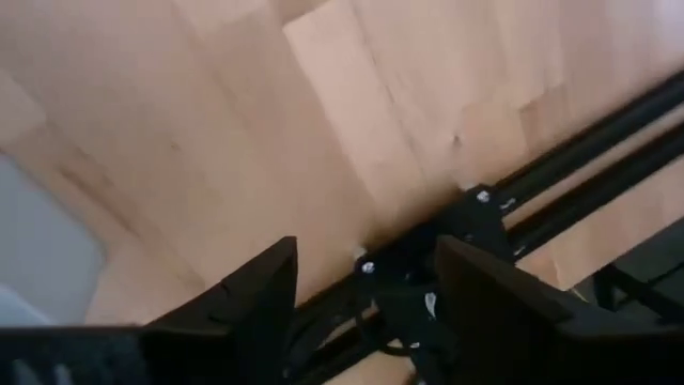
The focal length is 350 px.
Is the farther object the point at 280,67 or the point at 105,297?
the point at 105,297

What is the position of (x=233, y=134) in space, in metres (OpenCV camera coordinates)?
(-0.070, -0.039, 0.227)

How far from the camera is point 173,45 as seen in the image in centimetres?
20.0

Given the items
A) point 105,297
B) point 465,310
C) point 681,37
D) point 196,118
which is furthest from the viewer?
point 681,37

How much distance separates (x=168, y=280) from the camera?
9.88 inches

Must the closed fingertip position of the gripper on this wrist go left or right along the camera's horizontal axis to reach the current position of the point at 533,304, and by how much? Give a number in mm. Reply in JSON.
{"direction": "right", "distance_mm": 26}

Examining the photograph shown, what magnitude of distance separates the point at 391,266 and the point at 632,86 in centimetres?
27.2

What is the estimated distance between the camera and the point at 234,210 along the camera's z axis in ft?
0.805

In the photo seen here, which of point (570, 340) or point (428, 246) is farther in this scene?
point (428, 246)

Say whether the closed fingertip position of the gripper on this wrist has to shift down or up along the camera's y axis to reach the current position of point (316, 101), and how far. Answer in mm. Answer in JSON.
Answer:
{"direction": "up", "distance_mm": 81}

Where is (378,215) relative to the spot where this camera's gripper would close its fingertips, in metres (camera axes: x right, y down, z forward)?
(0.021, 0.000, 0.172)

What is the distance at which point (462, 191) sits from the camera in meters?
0.297

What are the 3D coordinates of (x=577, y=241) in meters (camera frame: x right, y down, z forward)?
(0.251, 0.051, 0.362)

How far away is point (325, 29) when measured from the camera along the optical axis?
0.720ft

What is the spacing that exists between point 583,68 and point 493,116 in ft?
0.296

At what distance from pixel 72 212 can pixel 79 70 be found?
0.088 meters

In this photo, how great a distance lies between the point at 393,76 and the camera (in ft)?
0.797

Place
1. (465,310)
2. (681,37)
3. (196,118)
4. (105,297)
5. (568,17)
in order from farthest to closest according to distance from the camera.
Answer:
(681,37), (568,17), (105,297), (196,118), (465,310)

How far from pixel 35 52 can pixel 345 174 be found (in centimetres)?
19.4

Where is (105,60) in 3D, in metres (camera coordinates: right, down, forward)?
(-0.133, -0.075, 0.193)

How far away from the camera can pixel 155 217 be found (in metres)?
0.233

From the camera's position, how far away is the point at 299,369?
10.82 inches

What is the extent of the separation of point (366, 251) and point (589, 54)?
24.6cm

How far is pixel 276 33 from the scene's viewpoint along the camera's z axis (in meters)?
0.212

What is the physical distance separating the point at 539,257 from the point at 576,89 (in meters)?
0.165

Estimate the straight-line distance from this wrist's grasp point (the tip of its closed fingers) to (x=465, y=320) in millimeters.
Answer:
33

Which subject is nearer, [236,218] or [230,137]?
[230,137]
